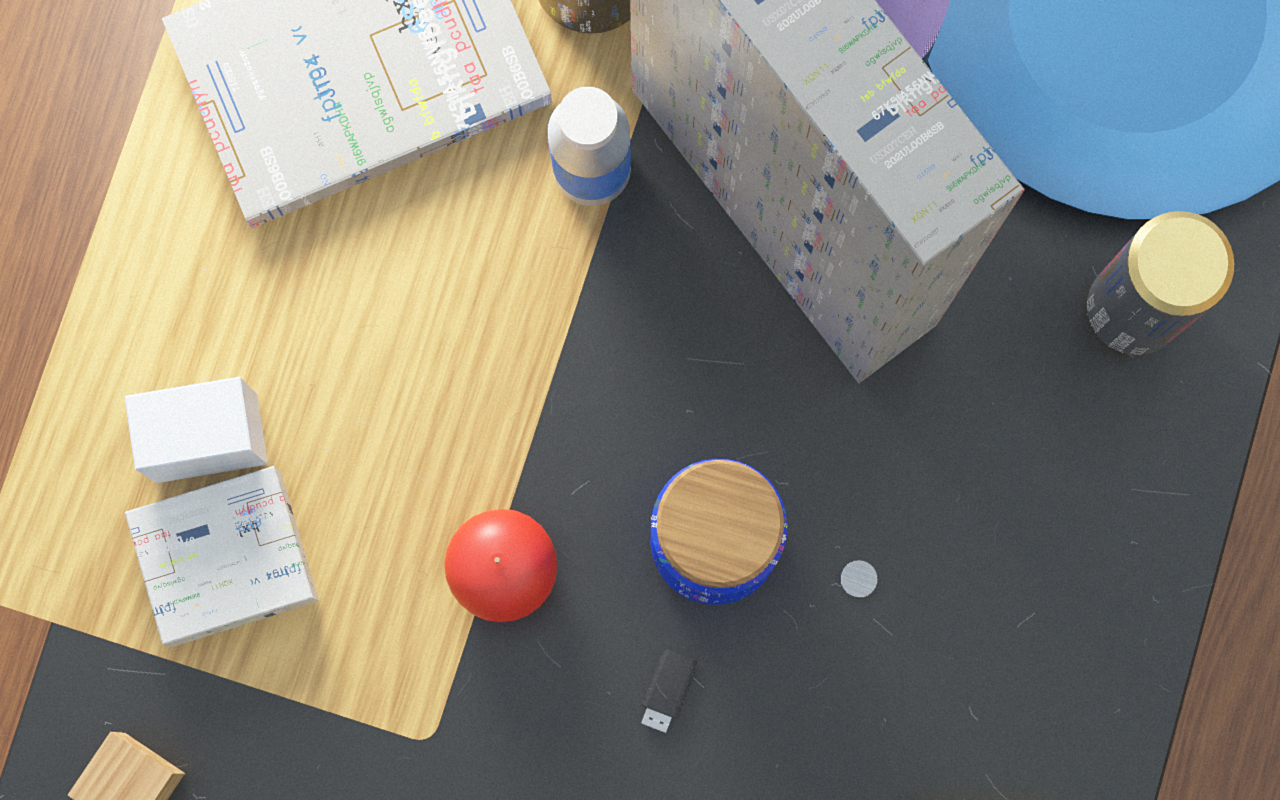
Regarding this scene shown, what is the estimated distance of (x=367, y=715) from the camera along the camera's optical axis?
1.437 metres

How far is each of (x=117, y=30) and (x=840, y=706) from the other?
1.033m

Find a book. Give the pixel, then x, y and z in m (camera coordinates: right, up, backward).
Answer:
(347, 87), at (-0.160, 0.171, -1.464)

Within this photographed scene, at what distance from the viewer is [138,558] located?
1420 millimetres

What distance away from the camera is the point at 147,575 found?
141.9cm

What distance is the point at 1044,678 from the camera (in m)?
1.440

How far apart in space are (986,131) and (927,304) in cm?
18.9

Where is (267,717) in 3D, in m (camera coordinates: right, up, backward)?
(-0.200, -0.170, -1.438)

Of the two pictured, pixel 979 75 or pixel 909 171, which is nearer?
pixel 909 171

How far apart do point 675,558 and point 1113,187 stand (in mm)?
331

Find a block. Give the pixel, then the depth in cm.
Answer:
(126, 773), 139.5 cm

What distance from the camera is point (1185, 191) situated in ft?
4.787

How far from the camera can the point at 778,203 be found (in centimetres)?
132.2

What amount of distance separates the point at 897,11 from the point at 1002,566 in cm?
33.7

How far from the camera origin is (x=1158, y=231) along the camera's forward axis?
1.338 meters

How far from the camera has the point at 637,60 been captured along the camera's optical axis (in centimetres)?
140.8

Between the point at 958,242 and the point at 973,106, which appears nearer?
the point at 958,242

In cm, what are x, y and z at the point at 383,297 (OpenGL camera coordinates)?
(-14.1, 5.6, -146.9)

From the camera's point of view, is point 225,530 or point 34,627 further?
point 34,627
